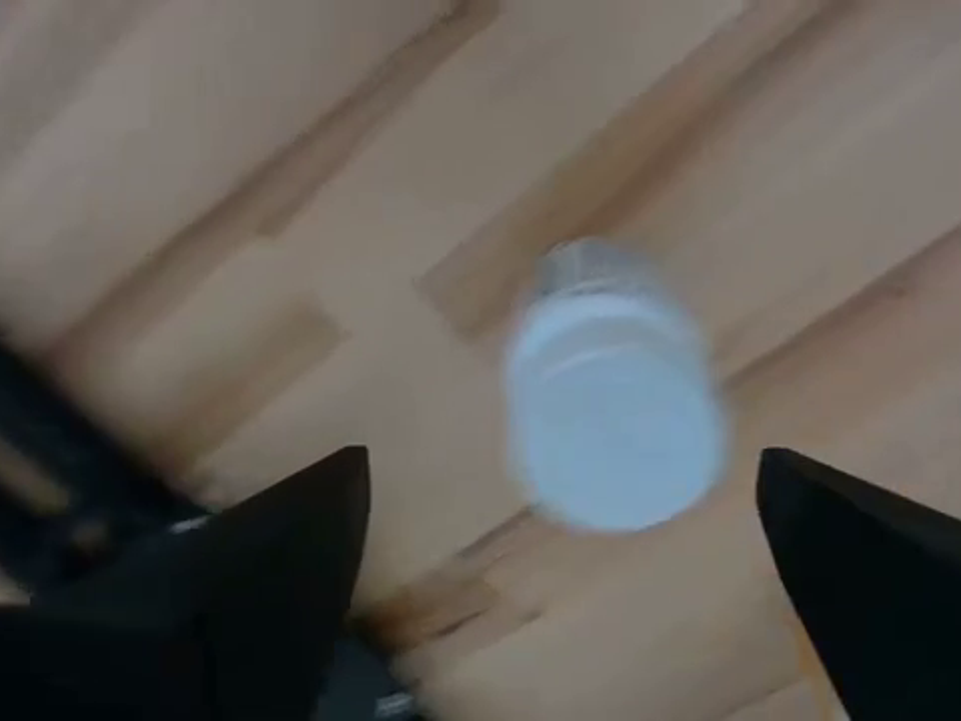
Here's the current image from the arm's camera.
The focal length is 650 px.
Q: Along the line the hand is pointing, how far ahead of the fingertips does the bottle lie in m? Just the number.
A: 0.023
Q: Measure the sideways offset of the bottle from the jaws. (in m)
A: right 0.010
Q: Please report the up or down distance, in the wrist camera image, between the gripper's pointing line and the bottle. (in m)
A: up 0.008
